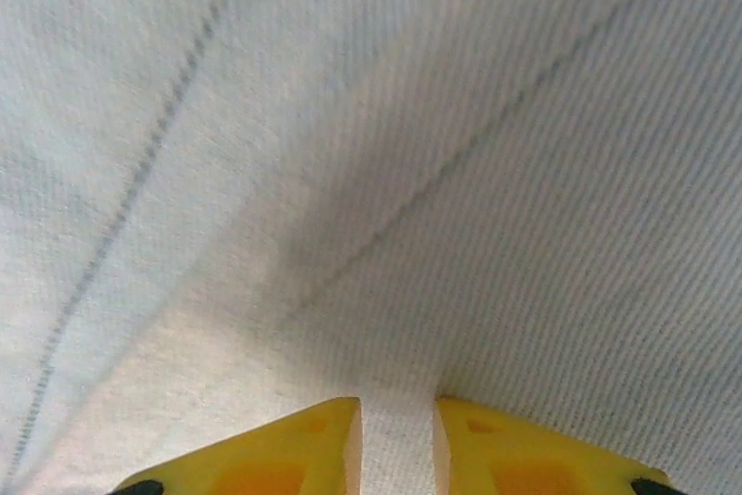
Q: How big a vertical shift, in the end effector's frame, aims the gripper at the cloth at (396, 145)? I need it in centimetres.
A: Up by 4.9cm
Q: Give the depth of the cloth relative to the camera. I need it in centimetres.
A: 7.6cm
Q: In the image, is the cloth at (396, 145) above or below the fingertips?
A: Above
